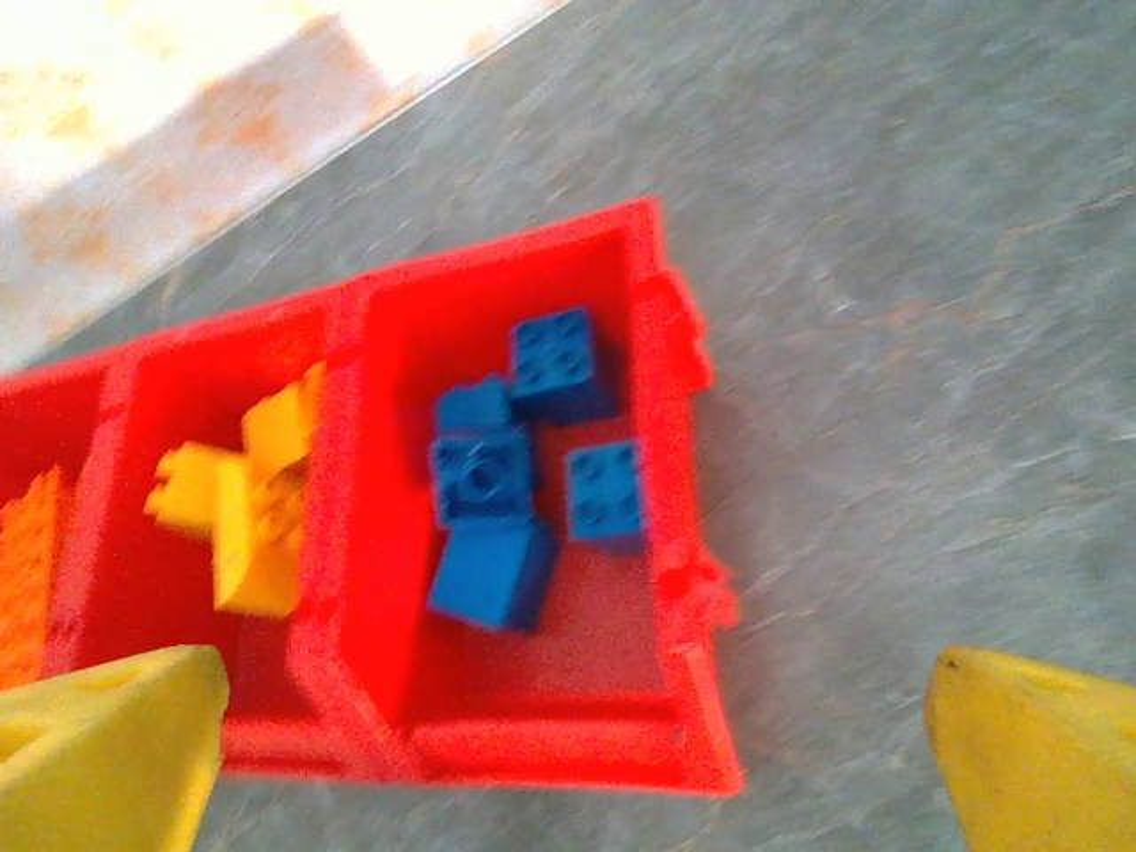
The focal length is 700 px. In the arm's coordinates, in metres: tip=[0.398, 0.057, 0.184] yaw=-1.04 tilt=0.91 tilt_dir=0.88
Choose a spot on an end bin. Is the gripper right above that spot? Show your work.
End bin: pixel (533, 755)
Spot straight below the gripper: (774, 688)
Offset right in the image ≈ -0.070 m
Offset up in the image ≈ -0.020 m
Image right, in the arm's axes = (cos(yaw), sin(yaw)) = (cos(-1.04), sin(-1.04)) = (0.506, -0.862)
Image up, in the arm's axes = (-sin(yaw), cos(yaw)) = (0.862, 0.506)
Move = offset right × image right + offset up × image up = -0.070 × (0.506, -0.862) + (-0.020) × (0.862, 0.506) = (-0.053, 0.050) m
Goal = tip + move = (0.398, 0.057) + (-0.053, 0.050) = (0.345, 0.107) m
Distance to move = √((-0.053)² + 0.050²) = 0.073 m
Lined up (within 0.02 m)? 0.073 ≥ 0.02, so no
